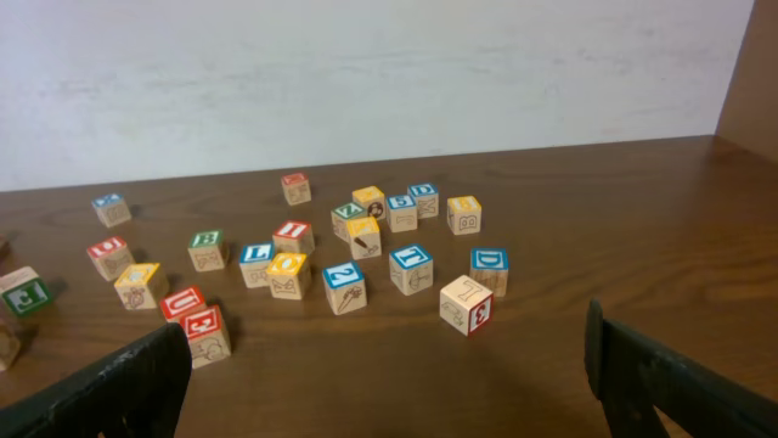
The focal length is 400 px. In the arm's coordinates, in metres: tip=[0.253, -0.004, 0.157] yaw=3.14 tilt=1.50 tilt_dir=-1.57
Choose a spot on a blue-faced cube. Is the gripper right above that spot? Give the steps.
Blue-faced cube: pixel (411, 259)
Where the gripper would land: below the picture
Gap right in the picture: about 0.011 m
Gap up in the picture: about 0.222 m
Picture right, in the arm's axes = (cos(yaw), sin(yaw)) = (cos(3.14), sin(3.14)) = (-1.000, 0.002)
Picture up, in the arm's axes = (-sin(yaw), cos(yaw)) = (-0.002, -1.000)
Move = gap right * picture right + gap up * picture up = 0.011 * (-1.000, 0.002) + 0.222 * (-0.002, -1.000) = (-0.011, -0.222) m
Target = tip + move = (0.253, -0.004) + (-0.011, -0.222) = (0.242, -0.226) m
Length of the move = sqrt((-0.011)^2 + (-0.222)^2) = 0.222 m
Lined up (within 0.02 m)? 0.222 >= 0.02, so no
